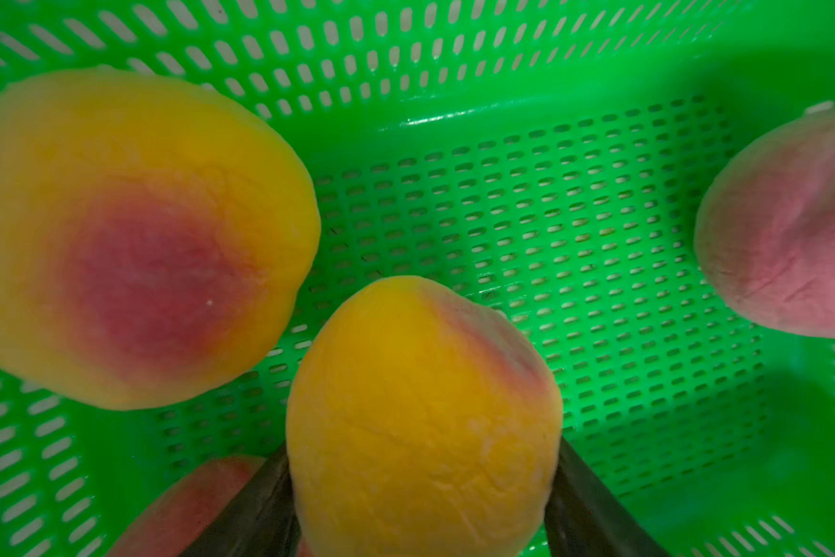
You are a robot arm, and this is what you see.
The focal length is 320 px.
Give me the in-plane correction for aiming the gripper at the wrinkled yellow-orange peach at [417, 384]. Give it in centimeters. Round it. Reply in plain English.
Needs 0 cm to the left and 4 cm up to point at the wrinkled yellow-orange peach.
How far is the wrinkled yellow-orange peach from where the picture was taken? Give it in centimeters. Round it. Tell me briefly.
Somewhere near 7 cm.
